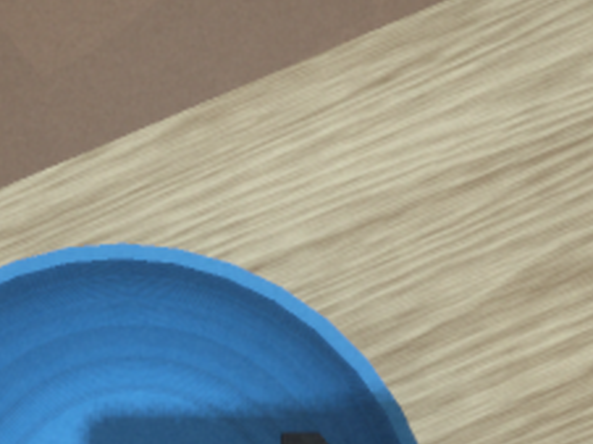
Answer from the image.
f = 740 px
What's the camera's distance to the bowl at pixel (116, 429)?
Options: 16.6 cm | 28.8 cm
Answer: 16.6 cm
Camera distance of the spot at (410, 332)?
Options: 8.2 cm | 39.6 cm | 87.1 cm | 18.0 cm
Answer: 18.0 cm
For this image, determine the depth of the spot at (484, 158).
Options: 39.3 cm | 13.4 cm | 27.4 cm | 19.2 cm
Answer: 19.2 cm
